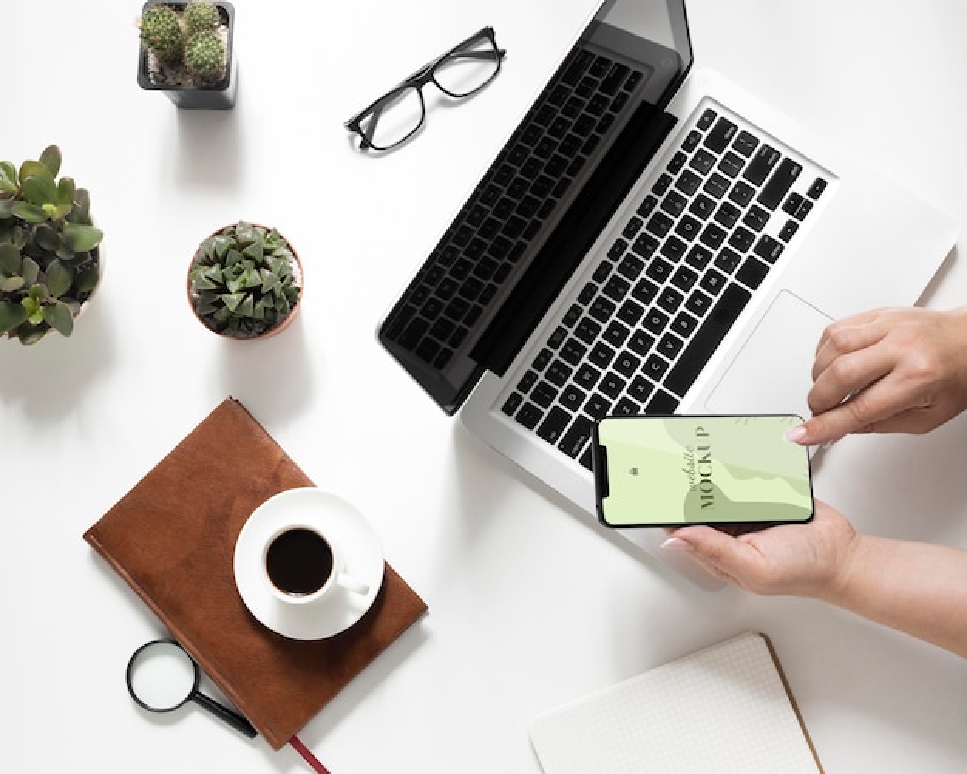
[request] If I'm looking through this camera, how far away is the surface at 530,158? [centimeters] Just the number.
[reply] 106.4
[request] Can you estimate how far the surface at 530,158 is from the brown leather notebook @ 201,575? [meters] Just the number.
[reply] 0.390
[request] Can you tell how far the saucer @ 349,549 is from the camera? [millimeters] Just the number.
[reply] 1115
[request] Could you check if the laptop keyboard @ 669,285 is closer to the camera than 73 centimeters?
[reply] no
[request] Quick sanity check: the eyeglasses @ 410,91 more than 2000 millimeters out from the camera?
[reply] no
